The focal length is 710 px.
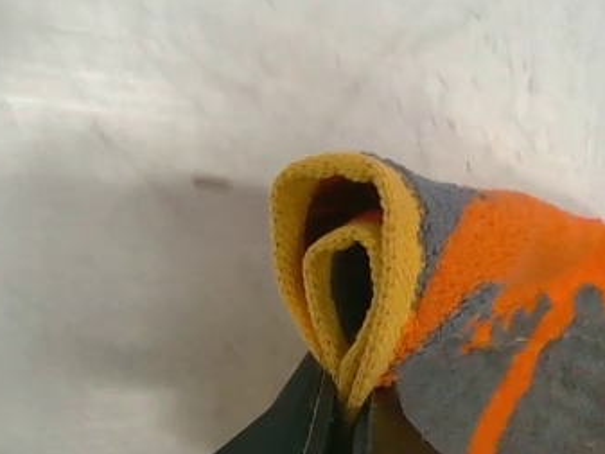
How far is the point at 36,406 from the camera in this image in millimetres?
223

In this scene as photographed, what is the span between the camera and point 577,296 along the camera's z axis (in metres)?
0.265

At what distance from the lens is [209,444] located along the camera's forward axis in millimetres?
242

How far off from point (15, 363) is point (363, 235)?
0.139 m

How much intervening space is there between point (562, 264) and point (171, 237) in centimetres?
14.3

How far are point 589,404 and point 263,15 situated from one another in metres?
0.196

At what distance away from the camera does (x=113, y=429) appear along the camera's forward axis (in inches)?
9.10

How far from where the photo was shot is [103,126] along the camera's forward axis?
0.223 m

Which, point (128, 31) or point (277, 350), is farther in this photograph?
point (277, 350)

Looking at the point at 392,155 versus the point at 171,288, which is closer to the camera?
the point at 171,288

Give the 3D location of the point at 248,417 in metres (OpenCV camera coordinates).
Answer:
(-0.019, 0.067, 0.245)

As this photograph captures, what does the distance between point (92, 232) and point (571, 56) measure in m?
0.190

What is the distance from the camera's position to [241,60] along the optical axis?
23.4 cm

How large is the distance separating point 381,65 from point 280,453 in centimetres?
18.4

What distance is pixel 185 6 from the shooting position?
0.228 m

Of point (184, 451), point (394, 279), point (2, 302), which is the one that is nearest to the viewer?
point (394, 279)

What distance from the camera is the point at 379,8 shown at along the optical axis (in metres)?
0.248

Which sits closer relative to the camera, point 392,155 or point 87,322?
point 87,322

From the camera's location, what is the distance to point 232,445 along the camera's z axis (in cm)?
9.4

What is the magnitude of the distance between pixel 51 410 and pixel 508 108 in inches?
7.59

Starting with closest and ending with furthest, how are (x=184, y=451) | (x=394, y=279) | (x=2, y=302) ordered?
(x=394, y=279), (x=2, y=302), (x=184, y=451)

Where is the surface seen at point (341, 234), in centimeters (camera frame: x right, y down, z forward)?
(0.8, 0.1, 13.4)

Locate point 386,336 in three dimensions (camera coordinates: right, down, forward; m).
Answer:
(0.015, 0.019, 0.120)
